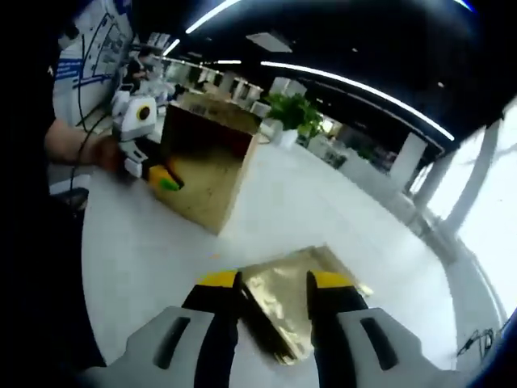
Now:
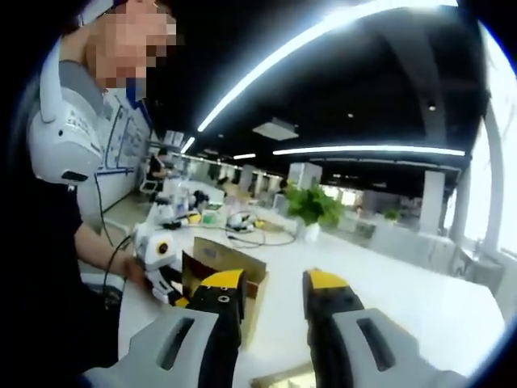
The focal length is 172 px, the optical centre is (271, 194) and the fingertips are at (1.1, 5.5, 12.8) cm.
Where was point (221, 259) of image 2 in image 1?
[211, 118]
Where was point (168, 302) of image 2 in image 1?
[141, 175]
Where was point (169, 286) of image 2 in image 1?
[144, 155]
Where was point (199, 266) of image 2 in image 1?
[187, 118]
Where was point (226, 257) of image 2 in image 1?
[217, 116]
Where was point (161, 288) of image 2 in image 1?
[135, 157]
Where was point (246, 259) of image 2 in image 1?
[237, 116]
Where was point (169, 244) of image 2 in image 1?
[151, 108]
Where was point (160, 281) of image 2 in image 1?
[135, 151]
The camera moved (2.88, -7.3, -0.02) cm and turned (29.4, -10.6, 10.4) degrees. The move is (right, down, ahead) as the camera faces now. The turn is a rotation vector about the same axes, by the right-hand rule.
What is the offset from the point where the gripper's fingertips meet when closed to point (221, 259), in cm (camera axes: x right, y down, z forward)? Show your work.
In image 1: (211, 118)
Lens distortion: too large to triangulate
Depth by eye: about 22.7 cm
Right of the camera: about -7.3 cm
Down from the camera: about 9.4 cm
Offset = (right, down, depth) - fingertips = (-7.3, 9.4, 22.7) - (1.1, 5.5, 12.8) = (-8.4, 3.9, 9.9) cm
Would the fingertips close on that exact spot? no
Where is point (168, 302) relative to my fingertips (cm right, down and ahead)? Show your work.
In image 1: (141, 175)
Lens distortion: too large to triangulate
Depth by eye: about 20.7 cm
Right of the camera: about -17.5 cm
Down from the camera: about 18.3 cm
Offset = (right, down, depth) - fingertips = (-17.5, 18.3, 20.7) - (1.1, 5.5, 12.8) = (-18.6, 12.8, 7.9) cm
Would the fingertips close on that exact spot? no
